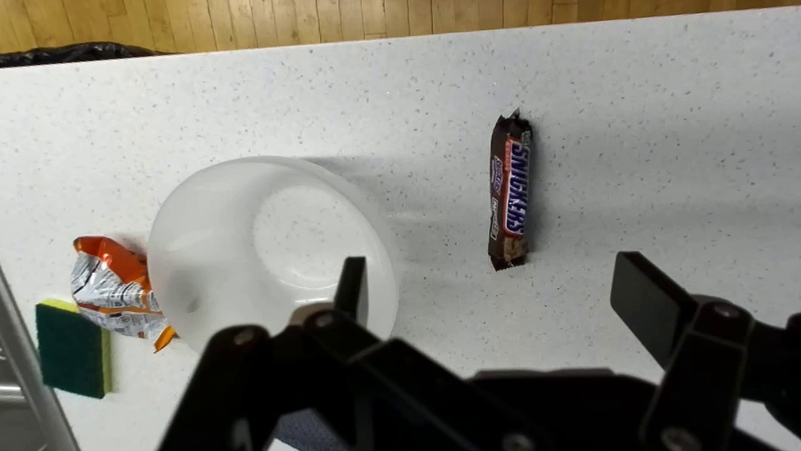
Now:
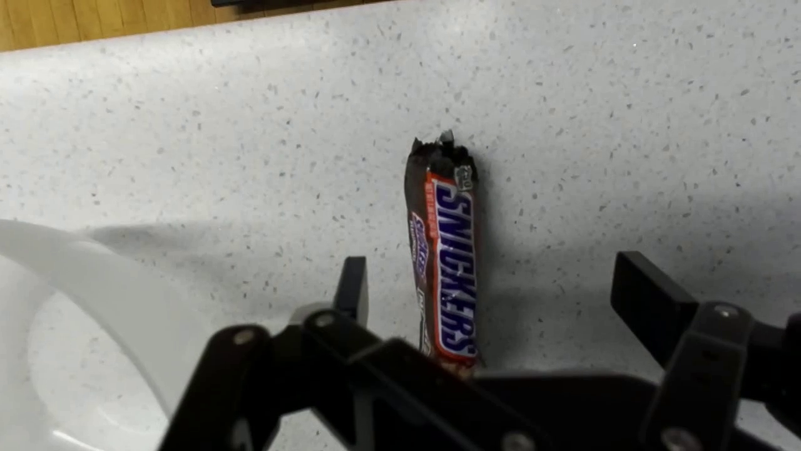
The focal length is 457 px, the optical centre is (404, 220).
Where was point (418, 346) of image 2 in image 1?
[488, 230]
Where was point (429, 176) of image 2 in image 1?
[508, 138]
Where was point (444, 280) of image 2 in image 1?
[511, 194]
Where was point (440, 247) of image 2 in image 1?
[511, 176]
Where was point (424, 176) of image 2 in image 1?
[505, 137]
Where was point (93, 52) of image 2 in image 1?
[304, 52]
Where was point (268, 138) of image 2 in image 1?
[408, 108]
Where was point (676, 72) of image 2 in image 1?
[651, 80]
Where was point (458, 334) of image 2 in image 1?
[516, 222]
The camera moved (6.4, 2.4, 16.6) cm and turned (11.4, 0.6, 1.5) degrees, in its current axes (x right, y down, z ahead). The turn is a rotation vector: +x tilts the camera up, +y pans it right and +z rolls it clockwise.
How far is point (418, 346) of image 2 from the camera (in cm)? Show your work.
In image 1: (488, 230)
Lens distortion: small
With the camera's turn undone = (488, 230) rotated by (-11.4, -0.6, -1.5) degrees = (486, 320)
Parallax in x = 486 - 418 = 68 px
Pixels from centre = 486 - 404 = 82 px
Depth = (focal length * move right - pixels from centre * move ahead) / parallax = (457 * 6.4 - 82 * 16.6) / 68 = (2924.8 - 1361.2) / 68 = 1563.6 / 68 = 23.0 cm
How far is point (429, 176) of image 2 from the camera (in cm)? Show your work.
In image 1: (508, 138)
Lens distortion: small
With the camera's turn undone = (508, 138) rotated by (-11.4, -0.6, -1.5) degrees = (500, 227)
Parallax in x = 500 - 429 = 71 px
Pixels from centre = 500 - 404 = 96 px
Depth = (focal length * move right - pixels from centre * move ahead) / parallax = (457 * 6.4 - 96 * 16.6) / 71 = (2924.8 - 1593.6) / 71 = 1331.2 / 71 = 18.7 cm
